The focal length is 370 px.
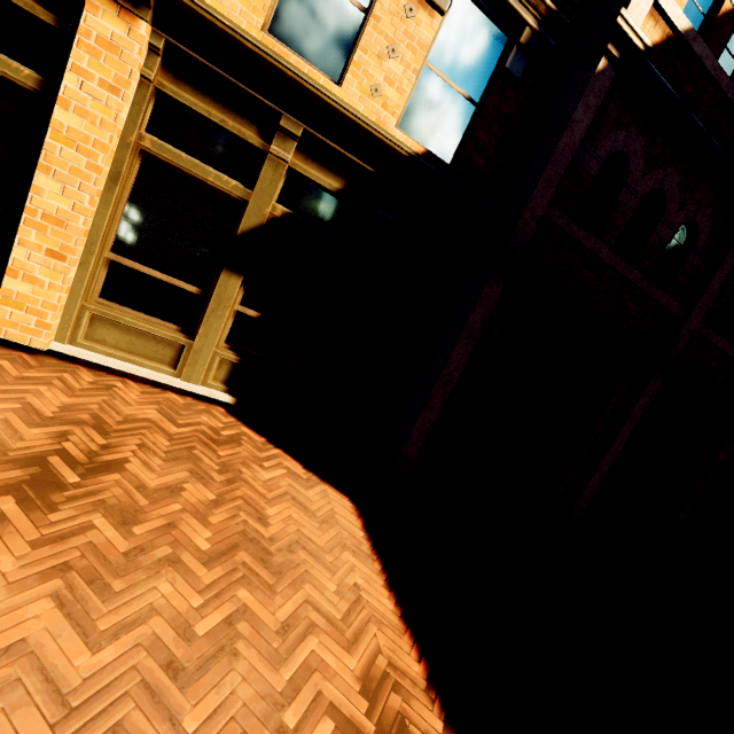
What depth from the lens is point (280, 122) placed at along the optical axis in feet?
13.7

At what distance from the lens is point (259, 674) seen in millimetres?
2057

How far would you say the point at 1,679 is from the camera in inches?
62.2

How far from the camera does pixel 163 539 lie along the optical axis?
2.61 m

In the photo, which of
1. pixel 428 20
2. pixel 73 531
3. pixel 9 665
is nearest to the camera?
pixel 9 665

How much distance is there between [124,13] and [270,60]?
4.41 feet

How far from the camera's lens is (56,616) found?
1.88 meters

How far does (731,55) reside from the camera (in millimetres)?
5406

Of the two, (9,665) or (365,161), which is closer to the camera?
(9,665)

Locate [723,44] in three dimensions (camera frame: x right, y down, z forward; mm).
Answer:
(4969, -4505, 5121)

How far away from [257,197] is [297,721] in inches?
186

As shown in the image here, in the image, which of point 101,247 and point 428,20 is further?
point 428,20

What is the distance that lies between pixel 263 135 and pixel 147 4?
1392mm

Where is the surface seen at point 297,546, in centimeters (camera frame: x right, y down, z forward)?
(-60, 154, 316)

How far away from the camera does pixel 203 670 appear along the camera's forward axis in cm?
196

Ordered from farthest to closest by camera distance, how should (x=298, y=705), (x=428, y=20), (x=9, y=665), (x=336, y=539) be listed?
(x=428, y=20) → (x=336, y=539) → (x=298, y=705) → (x=9, y=665)

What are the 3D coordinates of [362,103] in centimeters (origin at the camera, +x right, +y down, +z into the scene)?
(-5, -330, 460)

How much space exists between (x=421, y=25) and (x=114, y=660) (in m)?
6.59

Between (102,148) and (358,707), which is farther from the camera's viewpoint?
(102,148)

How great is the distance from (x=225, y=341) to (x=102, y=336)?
4.54 feet

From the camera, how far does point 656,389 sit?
21.7ft

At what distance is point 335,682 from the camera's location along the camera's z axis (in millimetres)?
2201

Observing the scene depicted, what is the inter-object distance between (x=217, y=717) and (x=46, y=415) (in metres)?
2.91
